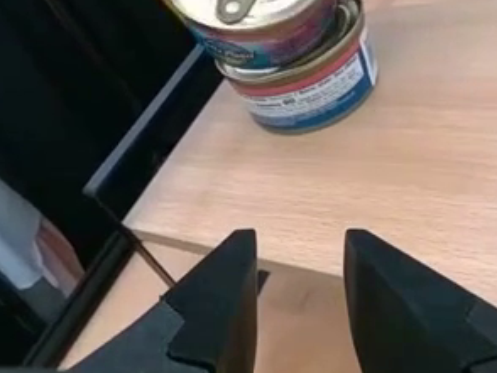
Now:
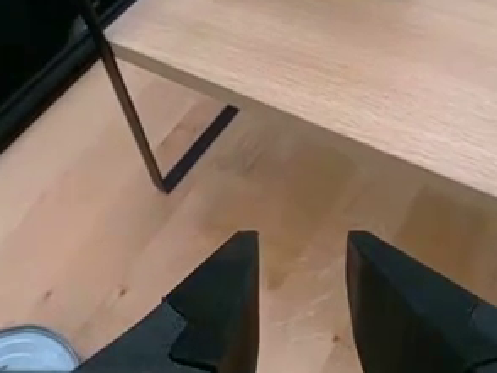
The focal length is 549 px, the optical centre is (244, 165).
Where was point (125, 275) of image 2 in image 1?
out of view
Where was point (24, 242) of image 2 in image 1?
out of view
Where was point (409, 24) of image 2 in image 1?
[386, 147]
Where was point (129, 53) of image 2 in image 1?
[148, 235]
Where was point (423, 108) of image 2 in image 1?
[411, 231]
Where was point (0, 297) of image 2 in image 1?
out of view
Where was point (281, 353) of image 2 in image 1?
out of view
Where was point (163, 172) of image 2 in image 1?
hidden
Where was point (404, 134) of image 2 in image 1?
hidden
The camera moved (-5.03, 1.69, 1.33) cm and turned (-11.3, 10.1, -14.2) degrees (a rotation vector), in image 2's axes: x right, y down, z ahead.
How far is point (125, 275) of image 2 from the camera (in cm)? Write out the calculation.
In image 1: out of view, so can't triangulate
Depth: about 37.2 cm
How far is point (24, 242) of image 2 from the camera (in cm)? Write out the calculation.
In image 1: out of view, so can't triangulate
Depth: about 39.8 cm
